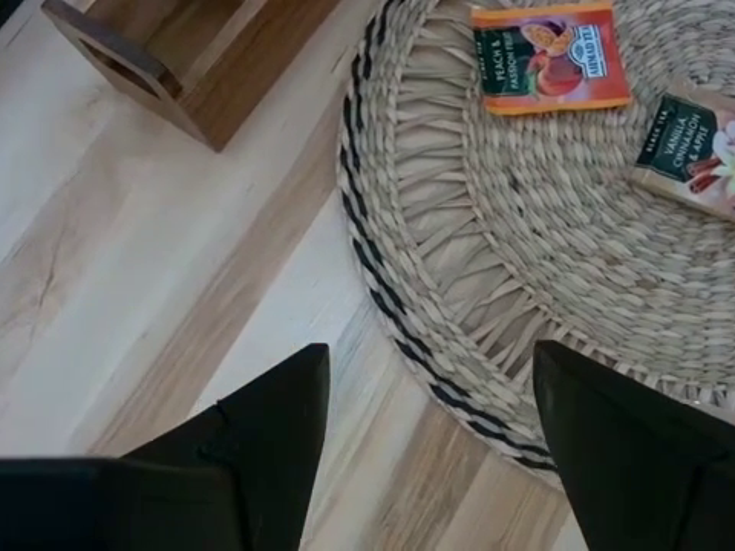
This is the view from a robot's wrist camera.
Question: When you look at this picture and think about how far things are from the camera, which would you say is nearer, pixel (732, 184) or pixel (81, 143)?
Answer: Pixel (732, 184).

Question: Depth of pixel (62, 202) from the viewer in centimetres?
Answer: About 27.0cm.

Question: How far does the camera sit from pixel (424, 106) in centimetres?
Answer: About 26.3cm.

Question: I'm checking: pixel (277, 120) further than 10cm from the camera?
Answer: Yes.

